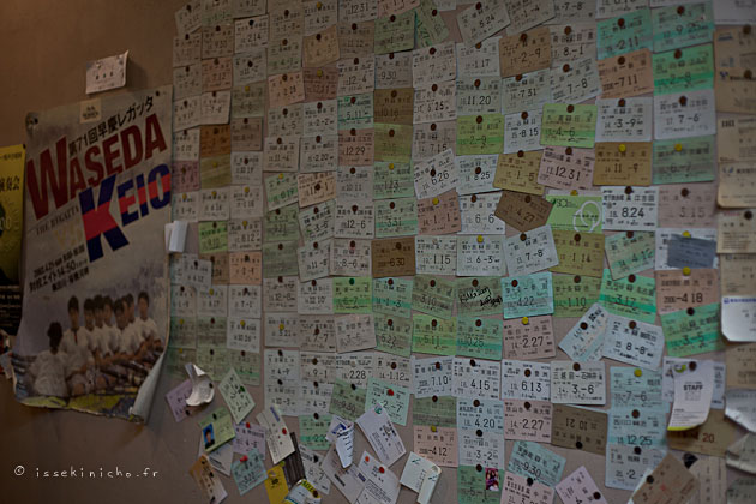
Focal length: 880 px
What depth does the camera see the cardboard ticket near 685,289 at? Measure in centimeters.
Approximately 118.9 centimeters

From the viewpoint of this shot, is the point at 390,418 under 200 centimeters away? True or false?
True

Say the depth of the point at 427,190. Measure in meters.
Approximately 1.370 meters

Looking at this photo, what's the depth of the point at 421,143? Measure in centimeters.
Approximately 138.2 centimeters

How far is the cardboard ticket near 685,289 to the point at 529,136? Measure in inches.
Approximately 12.3 inches

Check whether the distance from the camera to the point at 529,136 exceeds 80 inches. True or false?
False

